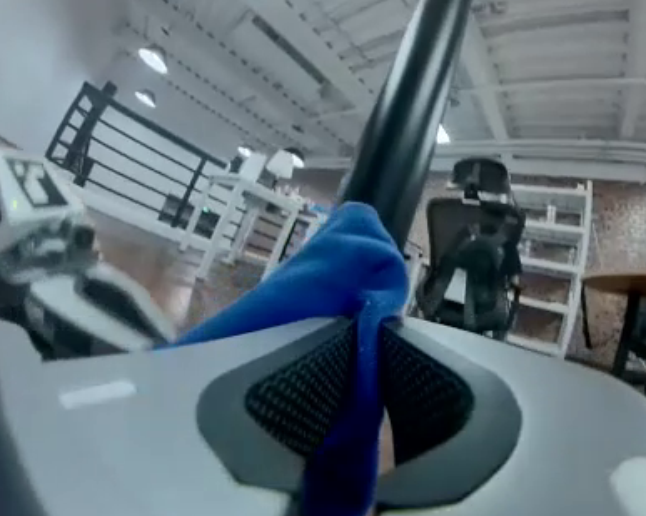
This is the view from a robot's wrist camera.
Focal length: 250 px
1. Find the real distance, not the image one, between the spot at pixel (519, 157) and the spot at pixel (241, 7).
14.6 ft
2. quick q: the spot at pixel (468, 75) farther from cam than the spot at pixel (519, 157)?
No
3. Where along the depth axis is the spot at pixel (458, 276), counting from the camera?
3.5 ft
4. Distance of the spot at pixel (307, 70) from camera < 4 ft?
No
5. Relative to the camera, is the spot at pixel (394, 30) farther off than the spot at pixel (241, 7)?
No
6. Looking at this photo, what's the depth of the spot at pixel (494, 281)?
3.4 ft
